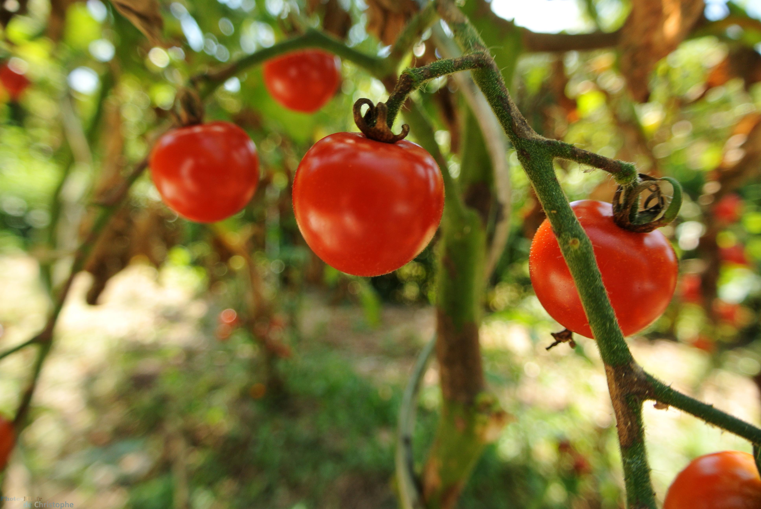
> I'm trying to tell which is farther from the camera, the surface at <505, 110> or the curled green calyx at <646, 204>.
The curled green calyx at <646, 204>.
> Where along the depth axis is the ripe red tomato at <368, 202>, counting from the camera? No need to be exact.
Around 93 mm.
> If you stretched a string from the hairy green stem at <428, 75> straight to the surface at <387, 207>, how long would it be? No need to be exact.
Around 28 mm.
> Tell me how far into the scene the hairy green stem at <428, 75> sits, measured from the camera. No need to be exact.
Around 78 mm.
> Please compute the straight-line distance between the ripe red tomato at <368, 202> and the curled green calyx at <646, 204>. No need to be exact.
Around 63 mm.
